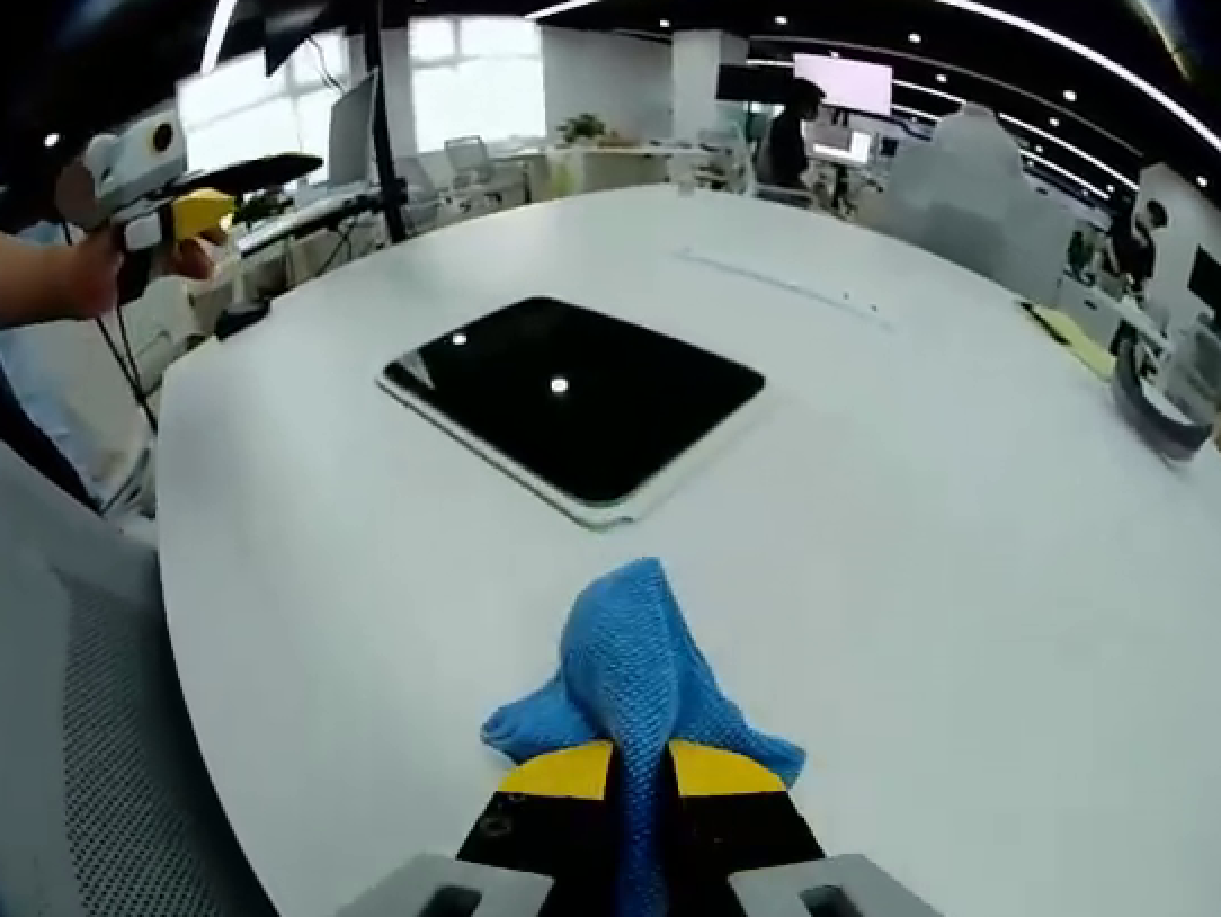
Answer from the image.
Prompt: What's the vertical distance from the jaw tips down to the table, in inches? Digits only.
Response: 0.8

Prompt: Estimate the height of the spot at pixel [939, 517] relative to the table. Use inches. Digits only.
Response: 0.0

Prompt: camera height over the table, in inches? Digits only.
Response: 6.0

